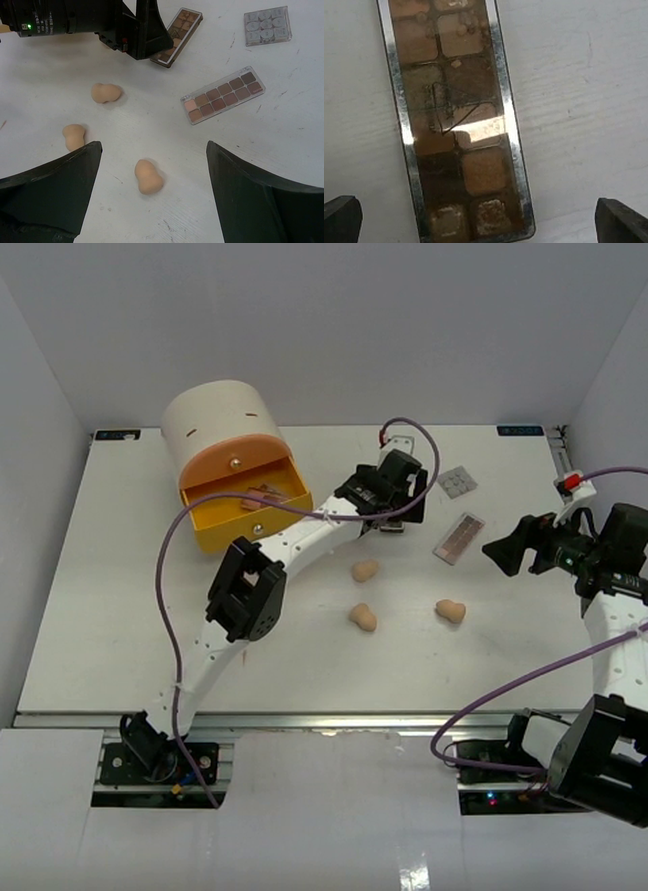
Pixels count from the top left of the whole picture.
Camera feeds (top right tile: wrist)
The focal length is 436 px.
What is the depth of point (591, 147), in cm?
20.9
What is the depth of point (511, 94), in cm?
19.9
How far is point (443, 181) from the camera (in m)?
0.194
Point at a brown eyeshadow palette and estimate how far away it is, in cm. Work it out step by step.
Location: (453, 104)
Endpoints: (397, 112), (511, 92)
Apparent size = sqrt((511 - 397)^2 + (112 - 92)^2) = 116 px
True size ≈ 5.2 cm
Distance = focal length * true size / apparent size = 436 * 5.2 / 116 = 19.5 cm
